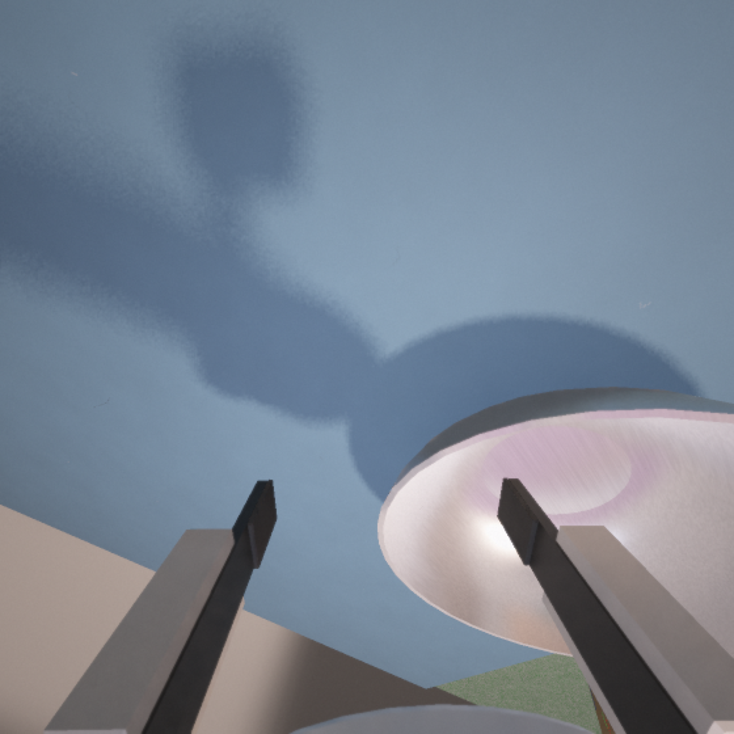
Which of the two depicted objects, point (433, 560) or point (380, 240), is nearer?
point (380, 240)

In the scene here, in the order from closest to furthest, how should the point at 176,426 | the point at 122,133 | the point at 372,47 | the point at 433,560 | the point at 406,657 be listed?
the point at 372,47 → the point at 122,133 → the point at 433,560 → the point at 176,426 → the point at 406,657

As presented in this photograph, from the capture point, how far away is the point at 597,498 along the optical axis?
0.169m

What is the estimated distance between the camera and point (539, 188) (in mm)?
104

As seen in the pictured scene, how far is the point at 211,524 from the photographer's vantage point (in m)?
0.324

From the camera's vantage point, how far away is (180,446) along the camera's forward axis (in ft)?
0.827

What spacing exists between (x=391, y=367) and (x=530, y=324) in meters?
0.070

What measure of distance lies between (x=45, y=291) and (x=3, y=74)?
0.376 ft

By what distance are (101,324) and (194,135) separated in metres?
0.146

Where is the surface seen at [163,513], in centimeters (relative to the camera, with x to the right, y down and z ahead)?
(-23.9, 17.2, 33.8)

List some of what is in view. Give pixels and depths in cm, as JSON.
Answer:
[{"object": "bowl", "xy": [576, 482], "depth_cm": 16.7}]

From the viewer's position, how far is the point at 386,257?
129mm

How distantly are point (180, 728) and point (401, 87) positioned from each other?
0.617ft

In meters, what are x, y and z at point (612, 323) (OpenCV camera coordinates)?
(0.104, -0.019, 0.122)

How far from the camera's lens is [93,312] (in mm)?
190

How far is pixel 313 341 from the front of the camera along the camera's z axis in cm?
16.2

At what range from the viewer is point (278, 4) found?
0.095m

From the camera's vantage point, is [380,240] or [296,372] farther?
[296,372]
